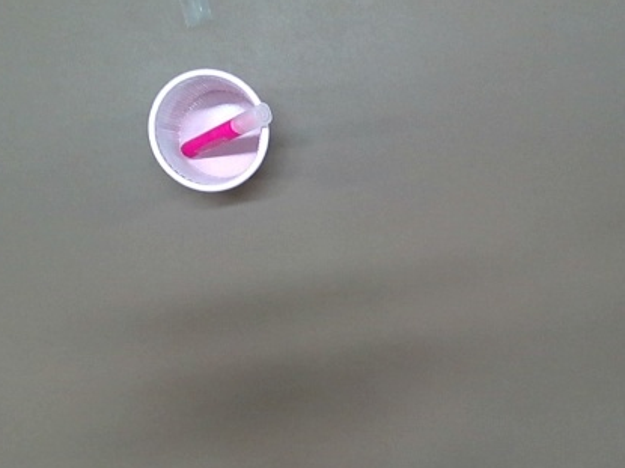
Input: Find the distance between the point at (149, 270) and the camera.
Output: 22.2 inches
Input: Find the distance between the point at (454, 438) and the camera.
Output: 23.7 inches
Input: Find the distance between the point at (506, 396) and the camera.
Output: 23.5 inches
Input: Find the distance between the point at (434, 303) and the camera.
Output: 22.8 inches
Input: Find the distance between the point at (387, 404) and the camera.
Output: 23.4 inches
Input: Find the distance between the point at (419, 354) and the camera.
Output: 23.1 inches
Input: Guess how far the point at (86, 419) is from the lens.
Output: 23.0 inches
